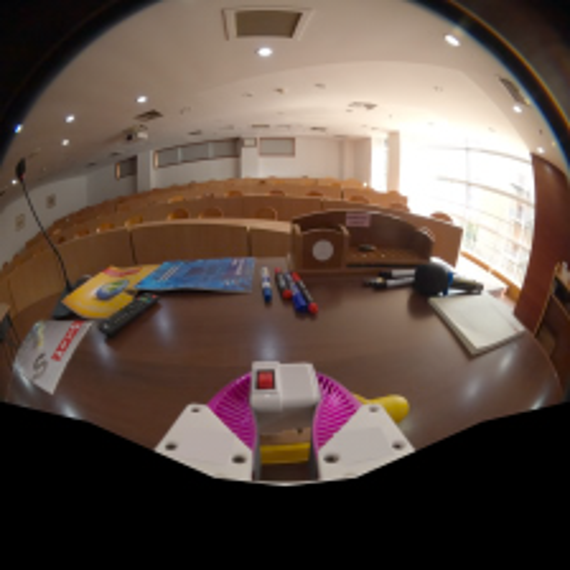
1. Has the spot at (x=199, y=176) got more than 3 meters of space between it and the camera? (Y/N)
Y
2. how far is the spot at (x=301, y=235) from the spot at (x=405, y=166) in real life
5.67 meters
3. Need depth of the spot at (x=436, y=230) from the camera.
1.98 meters
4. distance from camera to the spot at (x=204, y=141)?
5.56 meters
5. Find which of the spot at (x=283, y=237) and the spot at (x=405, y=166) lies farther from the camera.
the spot at (x=405, y=166)
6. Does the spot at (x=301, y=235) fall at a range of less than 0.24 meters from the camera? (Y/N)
N
